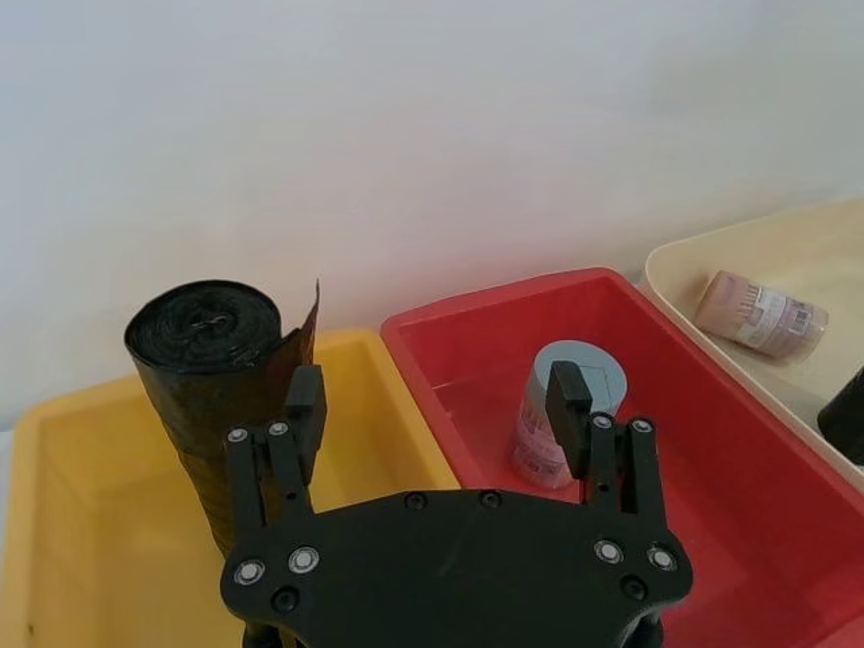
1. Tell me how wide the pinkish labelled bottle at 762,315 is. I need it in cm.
Probably around 5.2 centimetres.
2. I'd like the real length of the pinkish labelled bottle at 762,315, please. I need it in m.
I'd guess 0.097 metres.
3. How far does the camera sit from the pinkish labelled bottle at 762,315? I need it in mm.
The pinkish labelled bottle at 762,315 sits about 426 millimetres away.
